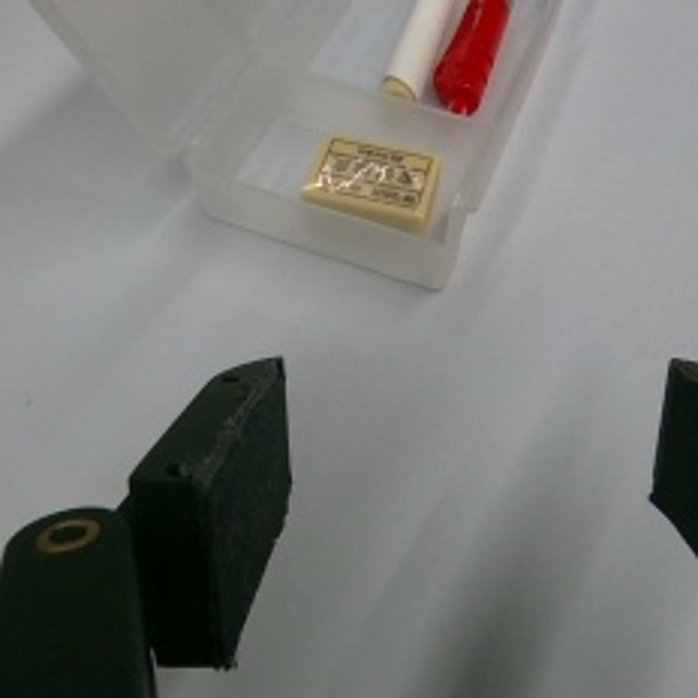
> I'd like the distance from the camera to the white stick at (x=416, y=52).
19.6cm
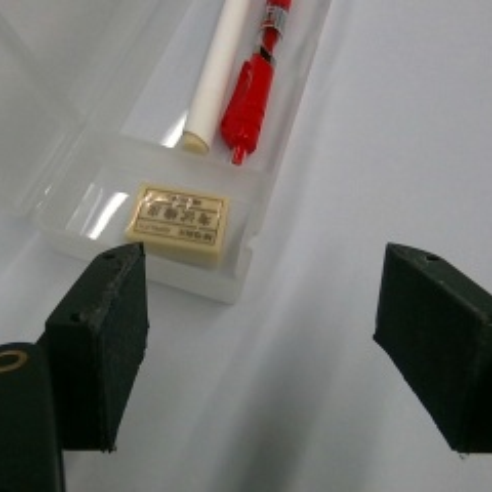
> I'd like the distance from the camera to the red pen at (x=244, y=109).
18.1cm
